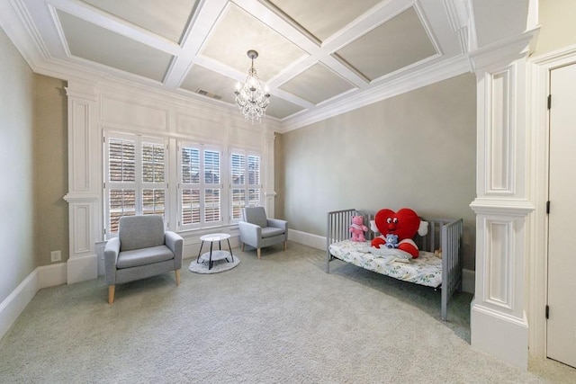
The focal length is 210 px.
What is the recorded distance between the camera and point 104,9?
1928 mm

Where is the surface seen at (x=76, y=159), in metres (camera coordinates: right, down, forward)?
(-2.86, -0.44, 2.85)

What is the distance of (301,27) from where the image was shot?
214 cm

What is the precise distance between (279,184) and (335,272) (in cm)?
270

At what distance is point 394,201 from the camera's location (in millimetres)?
3271

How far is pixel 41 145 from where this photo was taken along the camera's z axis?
268 centimetres

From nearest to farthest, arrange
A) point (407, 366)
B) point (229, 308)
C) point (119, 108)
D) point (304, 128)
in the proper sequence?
point (407, 366)
point (229, 308)
point (119, 108)
point (304, 128)

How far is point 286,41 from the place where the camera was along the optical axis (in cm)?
233

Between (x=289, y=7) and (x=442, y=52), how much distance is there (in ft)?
6.15

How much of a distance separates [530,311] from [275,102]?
407cm

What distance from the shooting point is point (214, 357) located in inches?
62.1

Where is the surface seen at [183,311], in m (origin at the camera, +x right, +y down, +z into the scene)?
(-1.07, 1.22, 2.16)

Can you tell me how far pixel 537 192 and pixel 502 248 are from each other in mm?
493

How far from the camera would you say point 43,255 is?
2689 millimetres

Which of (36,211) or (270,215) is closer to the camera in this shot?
(36,211)

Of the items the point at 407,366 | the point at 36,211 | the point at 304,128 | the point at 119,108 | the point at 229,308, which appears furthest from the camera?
the point at 304,128

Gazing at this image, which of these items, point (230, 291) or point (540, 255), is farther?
point (230, 291)

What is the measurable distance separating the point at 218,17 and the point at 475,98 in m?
3.00

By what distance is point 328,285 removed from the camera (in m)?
2.74

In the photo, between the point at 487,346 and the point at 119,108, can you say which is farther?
the point at 119,108

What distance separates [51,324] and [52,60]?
9.94 feet

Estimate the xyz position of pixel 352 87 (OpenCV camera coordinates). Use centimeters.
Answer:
(103, -167, 338)

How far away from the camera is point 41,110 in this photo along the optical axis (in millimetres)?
2680
